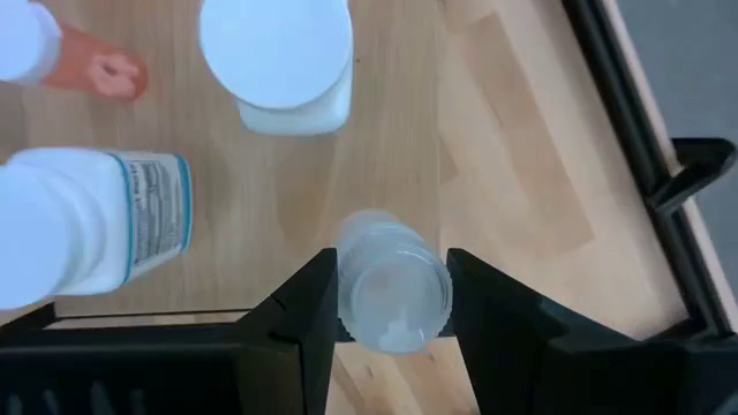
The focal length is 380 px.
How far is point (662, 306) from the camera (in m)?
0.38
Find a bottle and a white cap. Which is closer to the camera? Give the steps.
Bottle: pixel (96, 205), depth ~ 12.3 cm
White cap: pixel (275, 42), depth ~ 9.4 cm
Compare the depths: 9.4 < 12.3
Answer: white cap
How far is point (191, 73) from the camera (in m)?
0.20
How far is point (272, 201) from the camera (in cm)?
20.7
